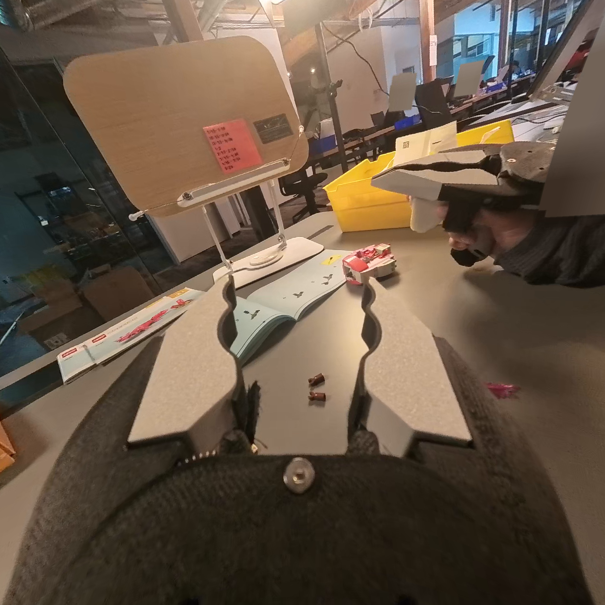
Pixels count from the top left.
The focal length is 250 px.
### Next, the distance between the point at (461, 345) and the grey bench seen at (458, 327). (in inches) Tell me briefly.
roughly 0.9 inches

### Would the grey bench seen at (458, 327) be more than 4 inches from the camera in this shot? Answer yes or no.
yes

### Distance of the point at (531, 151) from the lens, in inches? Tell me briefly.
8.6 inches.

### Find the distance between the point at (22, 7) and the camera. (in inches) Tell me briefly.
Depth: 80.0 inches.

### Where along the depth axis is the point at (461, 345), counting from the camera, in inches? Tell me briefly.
That's 8.3 inches.

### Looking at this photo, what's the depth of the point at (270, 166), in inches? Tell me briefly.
Close to 17.9 inches.

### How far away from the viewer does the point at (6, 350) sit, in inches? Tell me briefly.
Roughly 107.7 inches.

